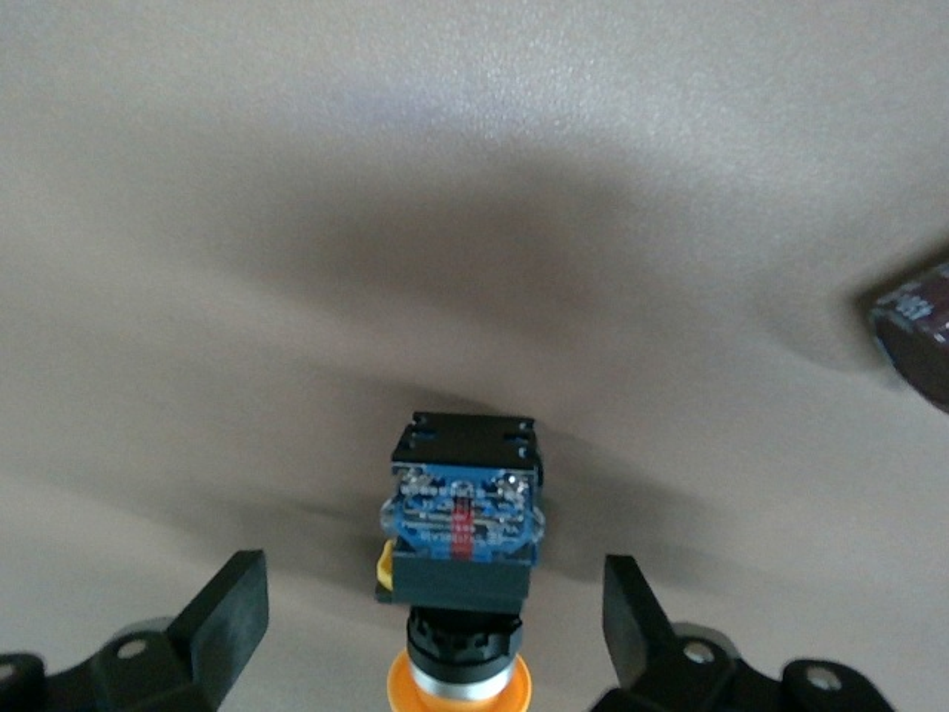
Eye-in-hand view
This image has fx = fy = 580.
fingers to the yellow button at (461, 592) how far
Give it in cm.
3.1
